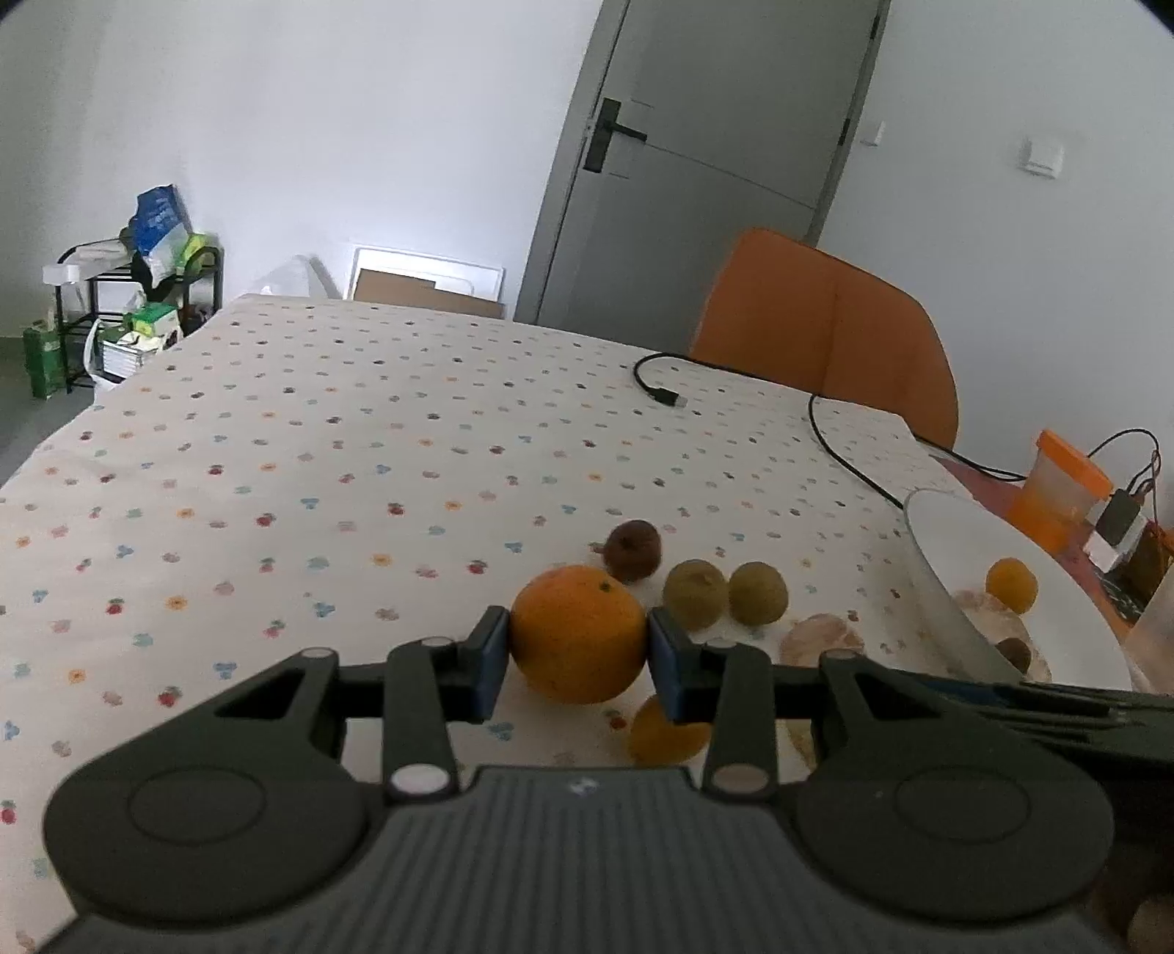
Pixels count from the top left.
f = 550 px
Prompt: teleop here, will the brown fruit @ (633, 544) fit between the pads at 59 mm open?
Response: Yes.

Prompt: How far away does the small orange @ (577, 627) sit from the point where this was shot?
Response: 138 mm.

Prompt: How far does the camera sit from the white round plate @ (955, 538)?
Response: 309 mm.

